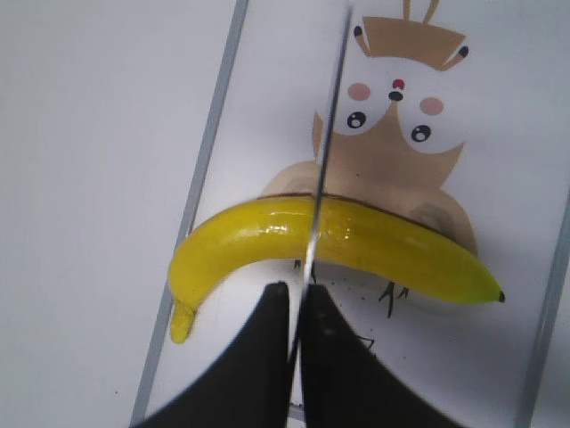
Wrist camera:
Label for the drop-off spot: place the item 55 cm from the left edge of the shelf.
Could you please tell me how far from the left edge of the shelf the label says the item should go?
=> 55 cm
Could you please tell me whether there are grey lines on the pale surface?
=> Yes, there are grey lines on the pale surface.
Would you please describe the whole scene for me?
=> A yellow banana lies on a pale surface that has grey lines and a printed cartoon animal, which appears upside down. A thin, light-coloured strip with a dark base reaches up from the bottom of the view and passes in front of the banana.
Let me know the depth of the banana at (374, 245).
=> 231 millimeters.
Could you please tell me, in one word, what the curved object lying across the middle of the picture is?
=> Banana
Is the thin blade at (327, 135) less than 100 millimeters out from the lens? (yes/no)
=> No.
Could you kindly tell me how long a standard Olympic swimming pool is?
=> A standard Olympic swimming pool is 50 metres long.
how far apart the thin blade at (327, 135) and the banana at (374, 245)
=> 73 millimeters.
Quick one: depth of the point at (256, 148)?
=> 266 millimeters.
